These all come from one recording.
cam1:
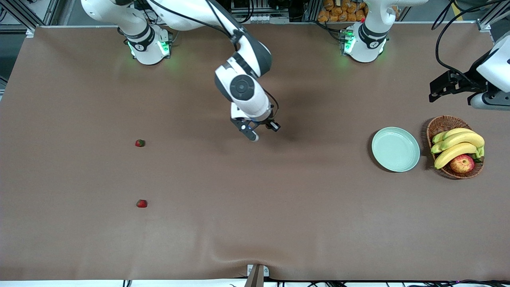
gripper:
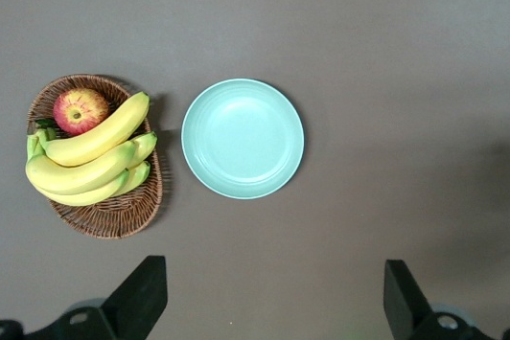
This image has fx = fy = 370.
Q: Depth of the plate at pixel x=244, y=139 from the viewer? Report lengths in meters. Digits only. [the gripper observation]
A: 0.620
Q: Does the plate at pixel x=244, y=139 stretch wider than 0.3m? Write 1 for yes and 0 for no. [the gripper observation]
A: 0
